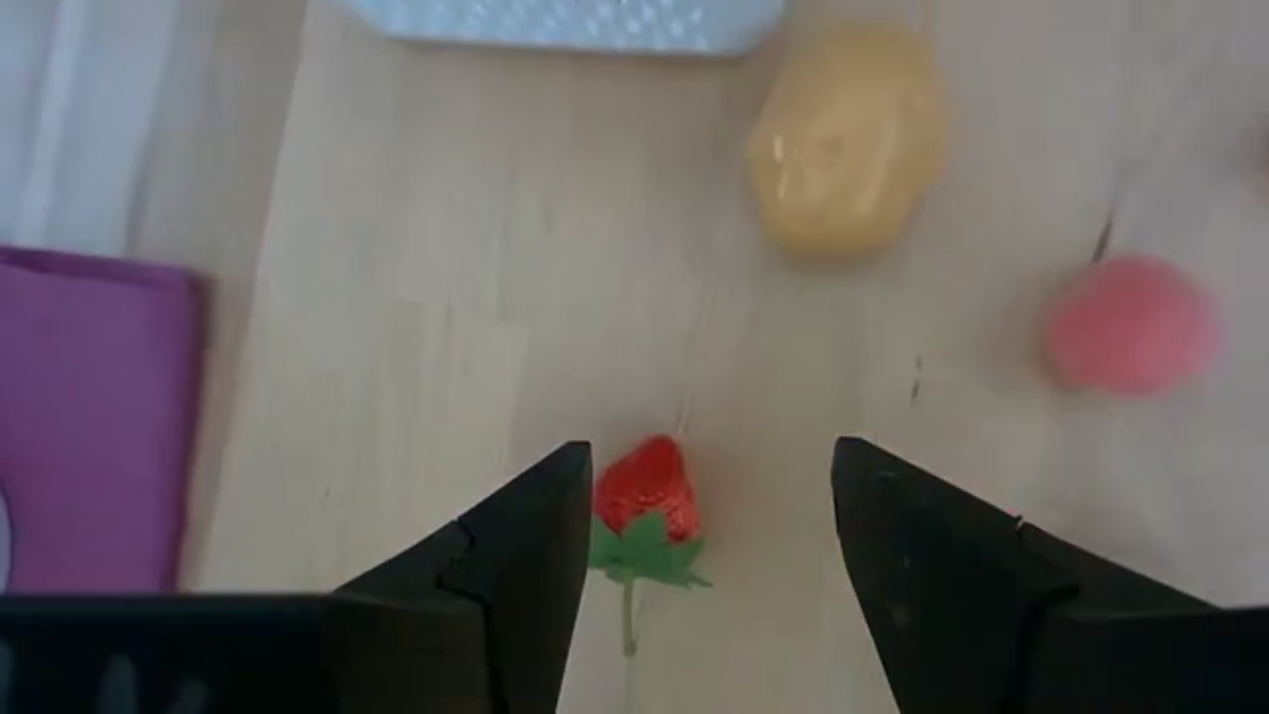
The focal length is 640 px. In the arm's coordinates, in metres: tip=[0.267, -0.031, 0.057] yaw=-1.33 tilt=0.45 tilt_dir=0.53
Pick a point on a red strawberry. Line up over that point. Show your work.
Red strawberry: pixel (645, 484)
Where the gripper would land: (711, 454)
Offset right in the picture: about -0.016 m
Offset up in the picture: about -0.006 m
Picture right, in the arm's axes = (cos(yaw), sin(yaw)) = (cos(-1.33), sin(-1.33)) = (0.238, -0.971)
Picture up, in the arm's axes = (-sin(yaw), cos(yaw)) = (0.971, 0.238)
Move = offset right * picture right + offset up * picture up = -0.016 * (0.238, -0.971) + (-0.006) * (0.971, 0.238) = (-0.010, 0.014) m
New position = tip + move = (0.267, -0.031) + (-0.010, 0.014) = (0.257, -0.017) m
Distance to move = sqrt((-0.010)^2 + 0.014^2) = 0.017 m
Lined up to begin with (within 0.02 m)? 0.017 < 0.02, so yes
